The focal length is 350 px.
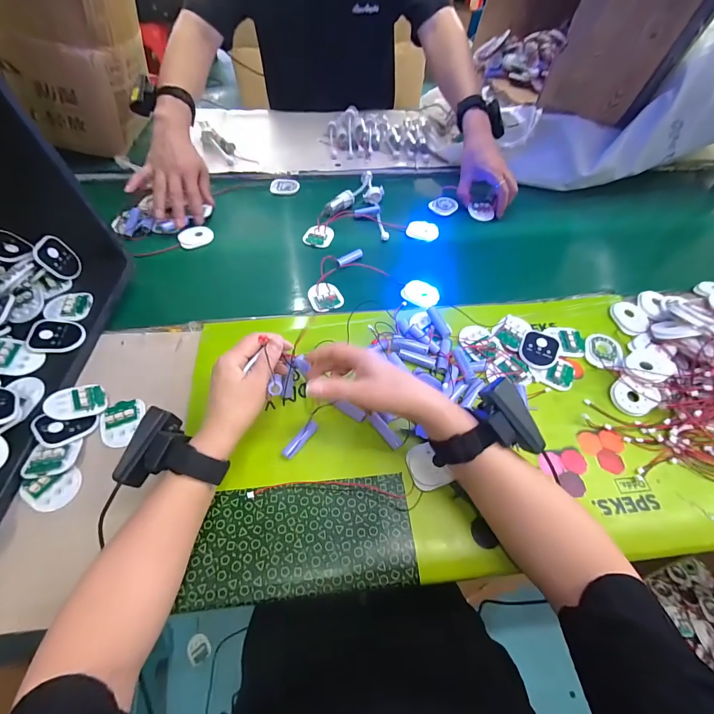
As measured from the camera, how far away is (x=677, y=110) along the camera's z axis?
69.8 centimetres

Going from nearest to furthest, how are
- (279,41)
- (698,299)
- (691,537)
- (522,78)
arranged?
1. (691,537)
2. (698,299)
3. (522,78)
4. (279,41)

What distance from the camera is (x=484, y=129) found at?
2.192ft

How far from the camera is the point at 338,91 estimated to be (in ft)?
3.162

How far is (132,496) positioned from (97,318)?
0.297 m

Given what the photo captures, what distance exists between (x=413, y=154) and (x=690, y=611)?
133.1cm

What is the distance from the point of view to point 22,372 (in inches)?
16.86

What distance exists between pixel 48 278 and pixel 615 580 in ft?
2.502

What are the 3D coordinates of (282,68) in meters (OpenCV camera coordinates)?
(-0.198, -0.763, 0.923)

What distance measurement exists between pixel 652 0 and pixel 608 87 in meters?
0.122

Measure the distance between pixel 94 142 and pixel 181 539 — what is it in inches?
33.35

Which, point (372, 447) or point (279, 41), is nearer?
point (372, 447)

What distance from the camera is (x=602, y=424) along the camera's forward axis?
42.4 cm

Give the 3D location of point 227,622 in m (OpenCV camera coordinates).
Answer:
(-0.337, 0.687, 0.905)

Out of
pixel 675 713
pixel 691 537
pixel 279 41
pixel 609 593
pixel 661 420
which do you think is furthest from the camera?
pixel 279 41

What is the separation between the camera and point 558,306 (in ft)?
1.778

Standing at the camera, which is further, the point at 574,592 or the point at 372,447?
the point at 372,447

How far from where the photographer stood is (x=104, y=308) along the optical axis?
1.657ft

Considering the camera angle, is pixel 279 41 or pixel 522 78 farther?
pixel 279 41

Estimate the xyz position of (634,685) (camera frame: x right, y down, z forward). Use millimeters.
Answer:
(170, 201, 214)

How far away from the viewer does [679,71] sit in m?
0.676

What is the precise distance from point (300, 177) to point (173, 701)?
1.230 metres

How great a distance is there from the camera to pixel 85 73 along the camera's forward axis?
2.157 ft
